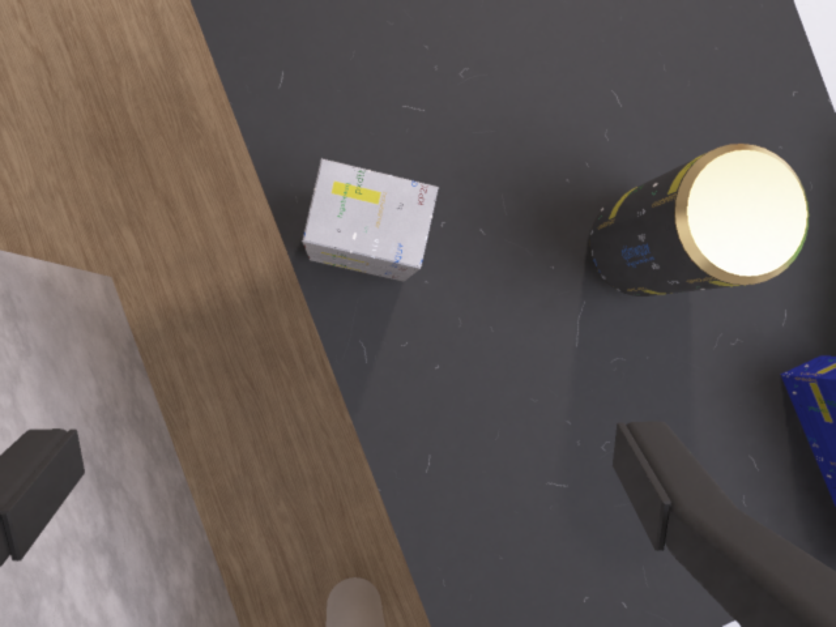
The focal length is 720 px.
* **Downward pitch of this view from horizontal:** 84 deg
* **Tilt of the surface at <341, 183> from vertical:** 90 deg
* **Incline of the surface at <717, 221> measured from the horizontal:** 0 deg
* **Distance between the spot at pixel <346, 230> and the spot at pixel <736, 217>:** 18.0 centimeters
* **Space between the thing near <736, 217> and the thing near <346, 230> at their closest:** 10.7 centimeters
